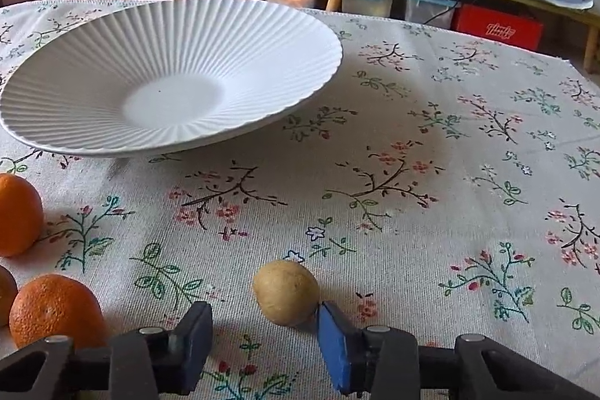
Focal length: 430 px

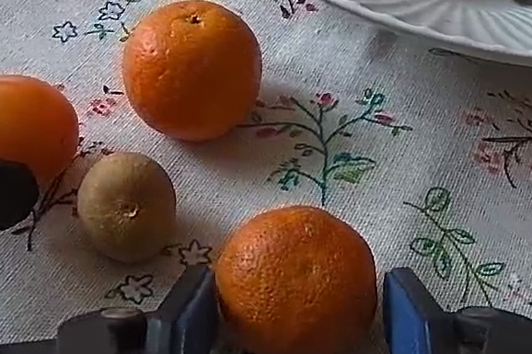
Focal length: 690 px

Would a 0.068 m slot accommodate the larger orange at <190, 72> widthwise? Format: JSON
{"estimate": true}
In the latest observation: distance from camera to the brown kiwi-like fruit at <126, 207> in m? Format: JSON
{"estimate_m": 0.162}
